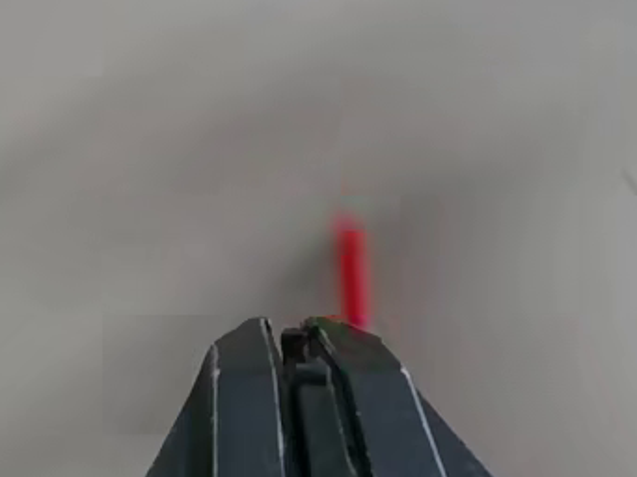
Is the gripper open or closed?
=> Closed, or very nearly closed.
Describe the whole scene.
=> A dark gripper reaches in from the bottom of the view, over a plain, blurry grey surface. A thin red object sits just beyond its tips. A small dark mark shows at the right edge, and the rest of the surface looks empty apart from soft shadows.
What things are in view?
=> A dark gripper, a thin red object, a grey surface and a small dark mark at the right edge.
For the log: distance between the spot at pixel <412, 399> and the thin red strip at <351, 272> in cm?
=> The 3D distance between the spot at pixel <412, 399> and the thin red strip at <351, 272> comes to 5.6 centimetres.
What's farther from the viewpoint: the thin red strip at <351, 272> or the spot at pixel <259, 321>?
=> Ranking the thin red strip at <351, 272> and the spot at pixel <259, 321> by depth, the farther comes out as the thin red strip at <351, 272>.
